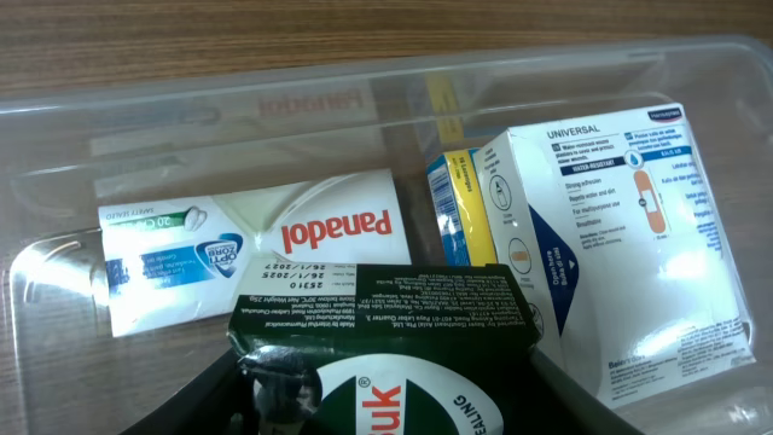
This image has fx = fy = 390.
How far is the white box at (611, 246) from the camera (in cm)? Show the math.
Real span ≈ 10.3 cm
Endpoints: (570, 120), (658, 391)
Span in the image = √((658 - 570)² + (391 - 120)²) = 285 px
Distance = focal length · real span / span in the image = 390 · 10.3 / 285 = 14.1 cm
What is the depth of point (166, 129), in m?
0.119
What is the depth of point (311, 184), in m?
0.168
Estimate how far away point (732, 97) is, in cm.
14.8
